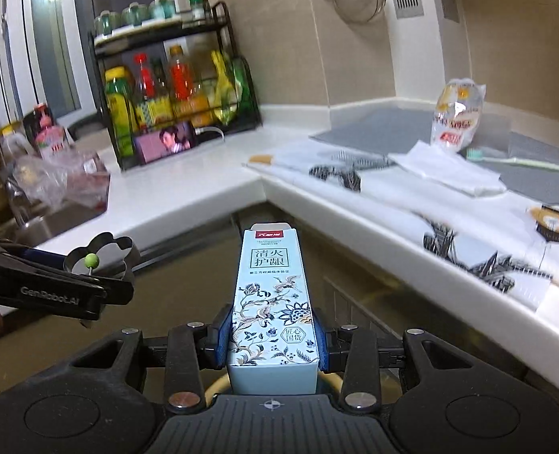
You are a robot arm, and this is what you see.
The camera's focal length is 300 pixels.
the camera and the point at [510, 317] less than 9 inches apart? yes
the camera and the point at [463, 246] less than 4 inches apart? no
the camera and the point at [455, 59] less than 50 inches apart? yes
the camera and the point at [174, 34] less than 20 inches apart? no
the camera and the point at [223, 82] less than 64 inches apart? yes
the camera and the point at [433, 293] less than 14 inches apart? yes
